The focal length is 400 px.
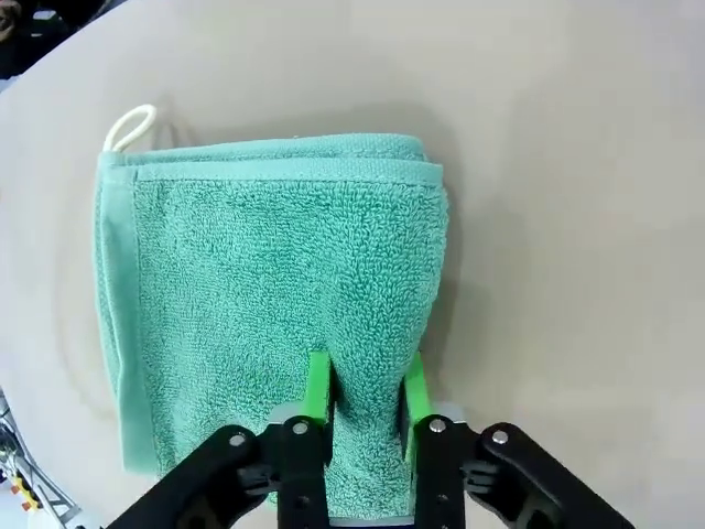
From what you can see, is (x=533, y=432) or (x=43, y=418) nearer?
(x=533, y=432)

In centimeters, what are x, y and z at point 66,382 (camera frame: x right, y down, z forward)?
(-28.2, 10.8, 30.8)

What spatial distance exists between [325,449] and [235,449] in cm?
2.6

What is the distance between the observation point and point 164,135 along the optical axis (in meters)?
0.18

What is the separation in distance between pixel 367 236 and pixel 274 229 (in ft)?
0.12

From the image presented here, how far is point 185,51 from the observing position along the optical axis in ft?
0.53

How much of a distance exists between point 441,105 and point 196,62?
0.12 m

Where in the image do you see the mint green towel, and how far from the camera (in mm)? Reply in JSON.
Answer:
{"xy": [277, 298], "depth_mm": 143}

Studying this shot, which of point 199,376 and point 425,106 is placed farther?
point 199,376

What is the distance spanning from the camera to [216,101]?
0.533 ft

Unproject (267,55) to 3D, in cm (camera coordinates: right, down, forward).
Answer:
(-3.7, -9.1, 14.8)

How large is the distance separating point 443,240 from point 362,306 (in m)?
0.03

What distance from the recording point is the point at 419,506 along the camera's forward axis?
0.249 feet

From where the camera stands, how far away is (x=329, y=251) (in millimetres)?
127

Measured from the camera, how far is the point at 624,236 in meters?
0.11

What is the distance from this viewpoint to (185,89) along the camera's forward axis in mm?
167

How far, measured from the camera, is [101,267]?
16.7cm
